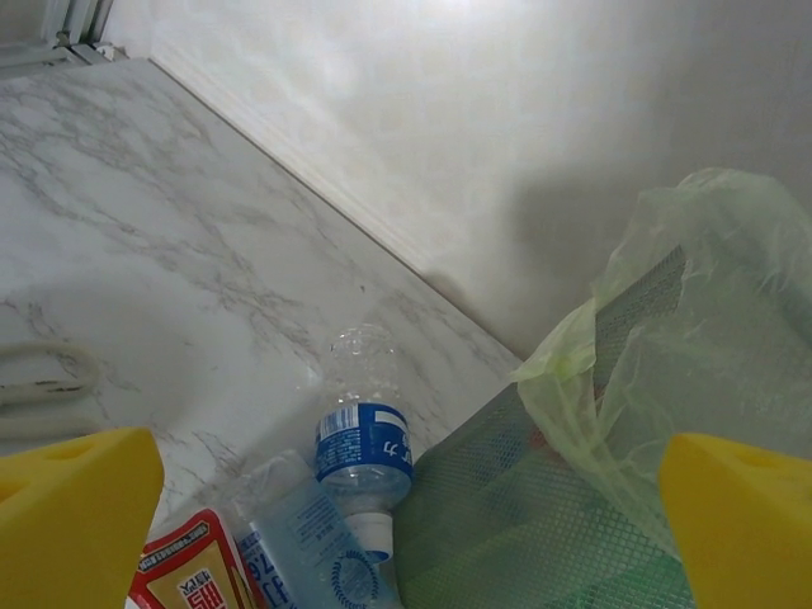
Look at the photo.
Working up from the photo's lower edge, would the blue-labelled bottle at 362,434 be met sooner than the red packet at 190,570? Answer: no
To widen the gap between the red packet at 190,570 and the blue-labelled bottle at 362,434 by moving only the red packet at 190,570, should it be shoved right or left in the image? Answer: left
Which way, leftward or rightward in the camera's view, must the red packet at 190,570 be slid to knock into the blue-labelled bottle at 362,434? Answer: rightward
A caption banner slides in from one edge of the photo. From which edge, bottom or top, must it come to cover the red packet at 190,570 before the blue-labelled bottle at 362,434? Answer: bottom
